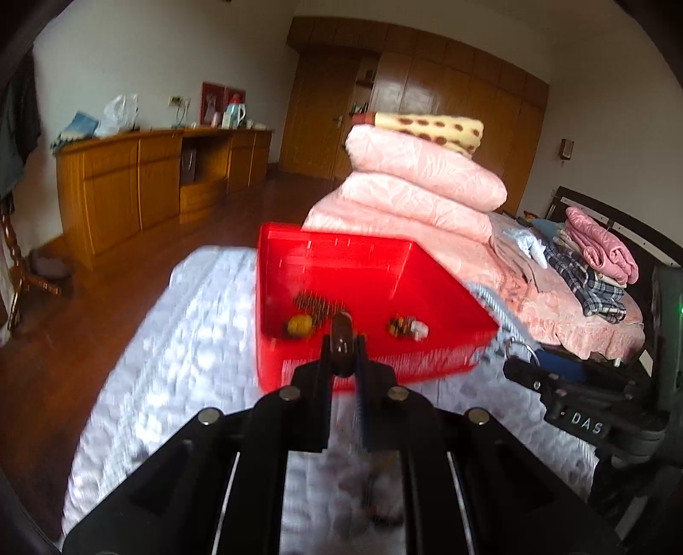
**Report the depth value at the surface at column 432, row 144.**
34.0 inches.

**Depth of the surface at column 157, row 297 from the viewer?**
37.8 inches.

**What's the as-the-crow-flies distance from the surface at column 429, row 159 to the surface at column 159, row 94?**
80.5 inches.

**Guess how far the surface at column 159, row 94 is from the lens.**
49.2 inches.

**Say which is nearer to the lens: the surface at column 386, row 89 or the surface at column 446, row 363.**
The surface at column 446, row 363.

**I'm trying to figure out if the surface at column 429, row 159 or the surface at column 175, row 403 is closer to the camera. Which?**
The surface at column 175, row 403.

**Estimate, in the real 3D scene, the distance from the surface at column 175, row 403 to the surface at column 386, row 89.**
142.8 inches.

